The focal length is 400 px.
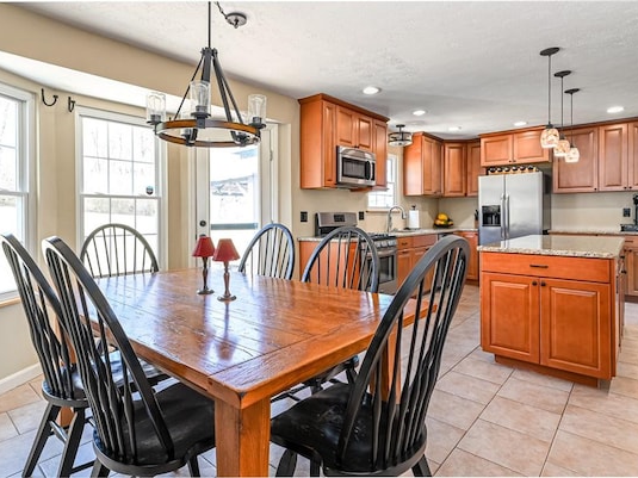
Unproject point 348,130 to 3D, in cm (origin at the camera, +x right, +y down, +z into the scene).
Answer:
(31, -115, 424)

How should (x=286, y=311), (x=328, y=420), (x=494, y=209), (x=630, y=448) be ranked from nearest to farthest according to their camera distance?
(x=328, y=420) < (x=286, y=311) < (x=630, y=448) < (x=494, y=209)

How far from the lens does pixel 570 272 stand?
2.54 m

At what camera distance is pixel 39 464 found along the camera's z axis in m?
1.70

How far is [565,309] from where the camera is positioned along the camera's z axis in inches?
101

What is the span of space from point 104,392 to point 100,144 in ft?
8.32

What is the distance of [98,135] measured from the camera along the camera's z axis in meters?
3.00

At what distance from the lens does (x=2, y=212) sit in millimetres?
2462

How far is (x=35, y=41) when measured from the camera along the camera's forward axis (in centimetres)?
217

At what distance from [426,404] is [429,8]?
214 cm

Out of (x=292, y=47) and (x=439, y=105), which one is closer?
(x=292, y=47)

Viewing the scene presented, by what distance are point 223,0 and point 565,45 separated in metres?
2.34

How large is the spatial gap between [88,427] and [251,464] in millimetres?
1594

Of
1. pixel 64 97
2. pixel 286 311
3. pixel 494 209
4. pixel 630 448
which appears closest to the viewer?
pixel 286 311

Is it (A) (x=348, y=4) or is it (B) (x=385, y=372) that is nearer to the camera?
(B) (x=385, y=372)

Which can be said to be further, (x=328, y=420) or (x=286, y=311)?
(x=286, y=311)

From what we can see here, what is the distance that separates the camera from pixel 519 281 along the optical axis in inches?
108

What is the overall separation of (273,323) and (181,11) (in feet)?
6.26

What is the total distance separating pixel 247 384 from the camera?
0.89 metres

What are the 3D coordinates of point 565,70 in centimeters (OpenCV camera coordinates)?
(201, -137, 334)

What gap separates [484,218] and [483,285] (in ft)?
10.3

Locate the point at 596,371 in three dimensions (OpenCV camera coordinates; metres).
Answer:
(1.67, 0.80, 2.48)

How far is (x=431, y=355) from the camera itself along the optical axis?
3.76 ft
